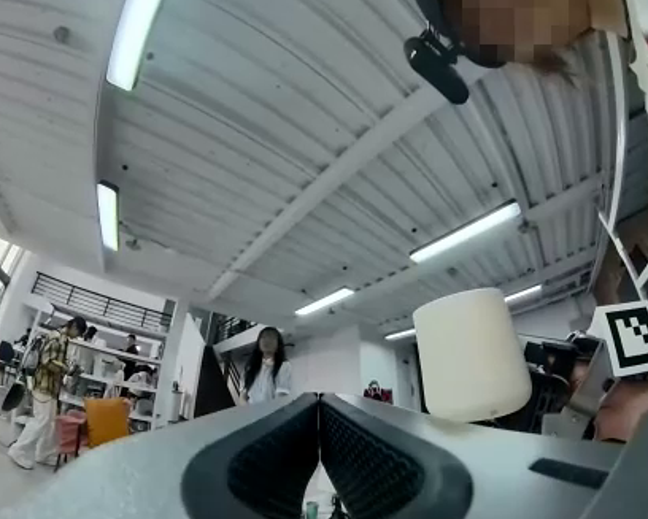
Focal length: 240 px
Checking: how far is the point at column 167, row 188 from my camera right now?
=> ~7.3 feet
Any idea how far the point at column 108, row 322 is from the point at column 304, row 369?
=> ~15.6 feet
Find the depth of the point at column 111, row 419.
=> ~4.4 feet
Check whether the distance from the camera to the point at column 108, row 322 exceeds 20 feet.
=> nope
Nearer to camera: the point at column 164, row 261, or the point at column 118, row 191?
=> the point at column 118, row 191
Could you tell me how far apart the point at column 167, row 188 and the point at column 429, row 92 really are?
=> ~8.3 feet
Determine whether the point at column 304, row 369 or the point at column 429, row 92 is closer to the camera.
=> the point at column 429, row 92
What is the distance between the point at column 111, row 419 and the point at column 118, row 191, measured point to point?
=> ~6.6 feet
